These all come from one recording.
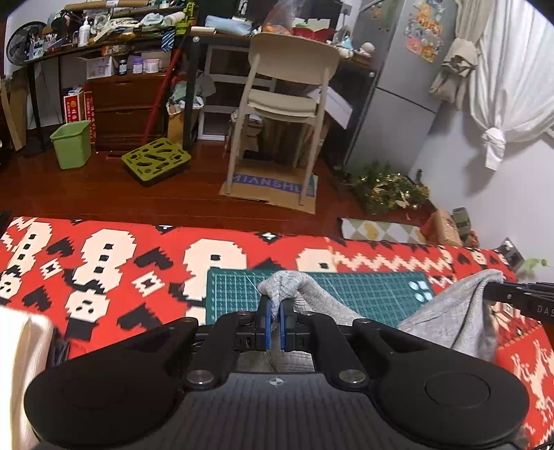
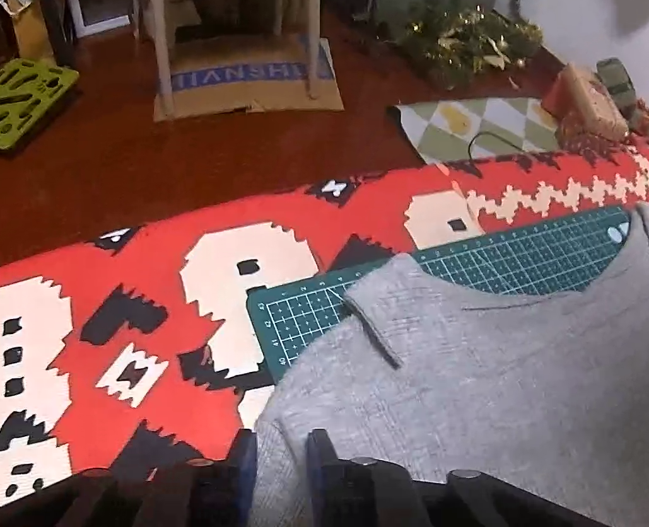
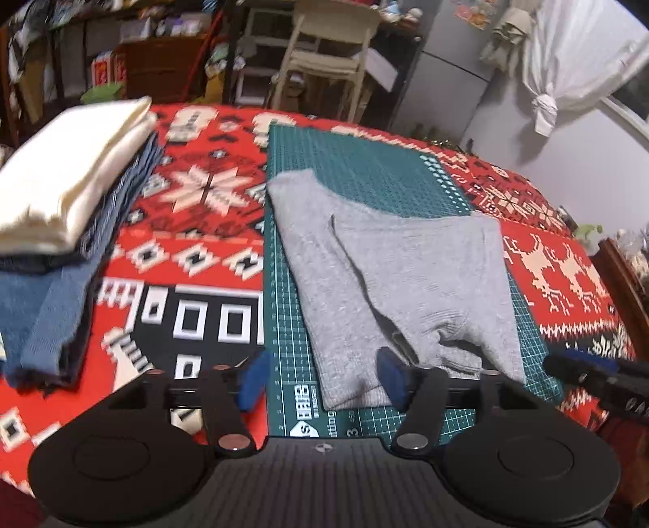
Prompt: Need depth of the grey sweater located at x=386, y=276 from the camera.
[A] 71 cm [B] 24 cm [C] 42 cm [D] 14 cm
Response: [B]

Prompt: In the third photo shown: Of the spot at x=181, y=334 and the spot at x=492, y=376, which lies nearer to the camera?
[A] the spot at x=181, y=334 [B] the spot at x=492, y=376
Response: [B]

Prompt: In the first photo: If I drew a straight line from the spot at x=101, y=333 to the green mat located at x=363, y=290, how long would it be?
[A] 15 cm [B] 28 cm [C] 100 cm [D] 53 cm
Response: [B]

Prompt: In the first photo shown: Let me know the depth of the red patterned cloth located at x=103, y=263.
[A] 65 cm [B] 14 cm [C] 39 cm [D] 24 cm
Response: [D]

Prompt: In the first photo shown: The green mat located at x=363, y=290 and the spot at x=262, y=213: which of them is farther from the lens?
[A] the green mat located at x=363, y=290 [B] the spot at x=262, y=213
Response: [B]

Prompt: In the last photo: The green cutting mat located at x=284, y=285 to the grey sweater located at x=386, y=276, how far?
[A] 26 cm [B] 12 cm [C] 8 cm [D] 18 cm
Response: [C]

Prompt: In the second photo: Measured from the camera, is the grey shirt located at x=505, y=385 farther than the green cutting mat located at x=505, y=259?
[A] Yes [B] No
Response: [B]

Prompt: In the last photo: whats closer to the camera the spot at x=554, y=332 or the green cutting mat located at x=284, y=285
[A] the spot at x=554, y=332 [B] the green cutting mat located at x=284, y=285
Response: [B]

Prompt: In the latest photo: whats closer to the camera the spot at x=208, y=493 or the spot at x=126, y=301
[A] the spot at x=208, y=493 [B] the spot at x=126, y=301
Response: [A]

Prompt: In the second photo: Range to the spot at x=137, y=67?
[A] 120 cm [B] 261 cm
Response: [A]

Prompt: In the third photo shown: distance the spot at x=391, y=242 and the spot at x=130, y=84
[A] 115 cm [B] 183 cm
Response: [B]

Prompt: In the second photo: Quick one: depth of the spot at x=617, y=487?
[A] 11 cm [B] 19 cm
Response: [B]

